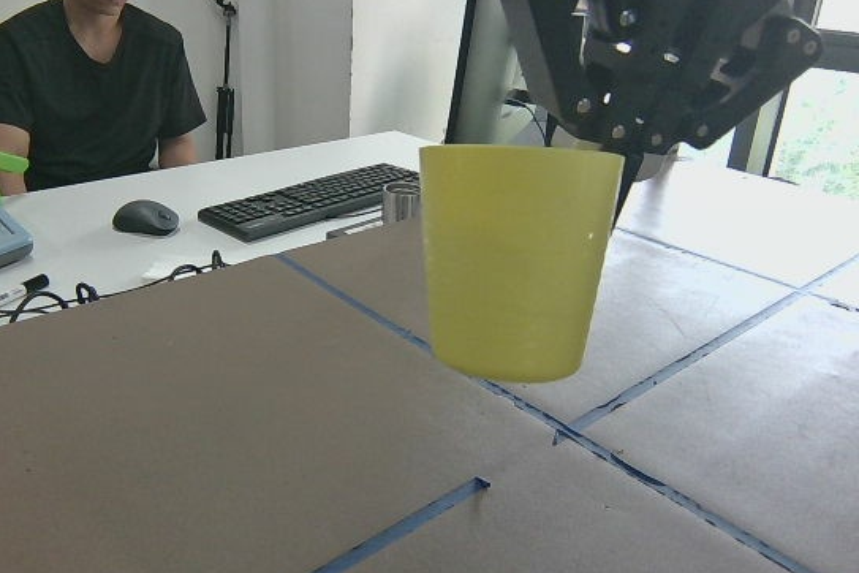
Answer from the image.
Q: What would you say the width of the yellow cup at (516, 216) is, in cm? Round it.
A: Around 6 centimeters, I'd say.
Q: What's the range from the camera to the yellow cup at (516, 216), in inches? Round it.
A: Estimated at 10 inches.
